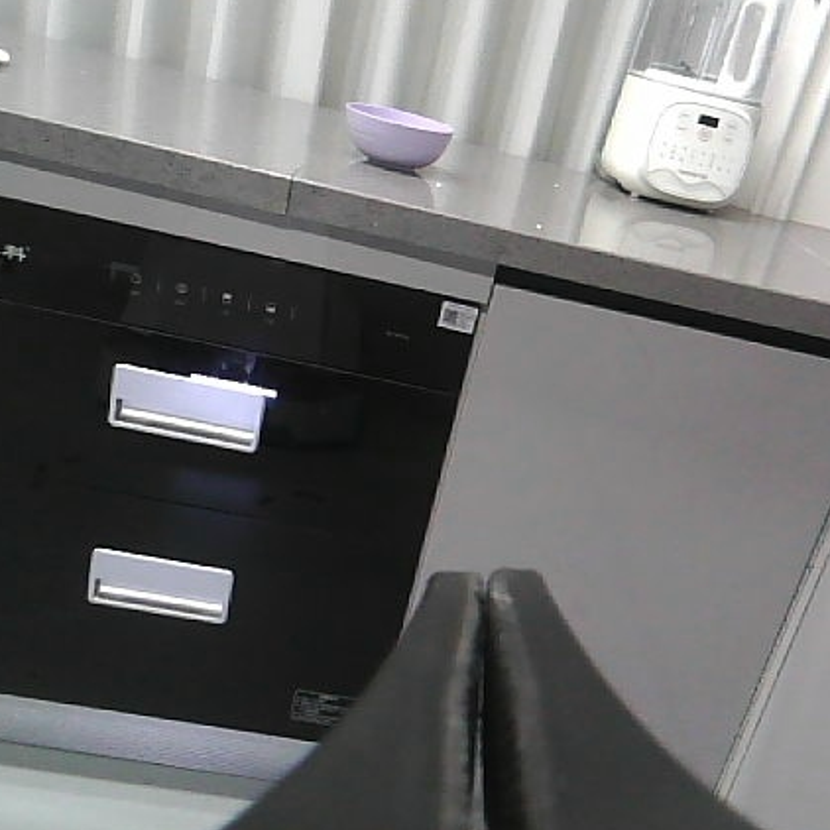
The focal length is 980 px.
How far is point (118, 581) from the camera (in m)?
1.20
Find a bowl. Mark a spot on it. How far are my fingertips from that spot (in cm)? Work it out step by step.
Where the fingertips would meet: at (490, 648), depth ≈ 12.0 cm
Bowl: at (396, 136), depth ≈ 115.7 cm
Forward = object depth - fingertip depth = 115.7 - 12.0 = 103.7 cm
Right of the fingertips ≈ -11.1 cm
Down from the fingertips ≈ -34.7 cm
Total distance = √(forward² + right² + down²) = √(103.7² + (-11.1)² + (-34.7)²) = 109.9 cm
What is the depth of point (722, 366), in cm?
111.8
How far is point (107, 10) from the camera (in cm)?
158.6
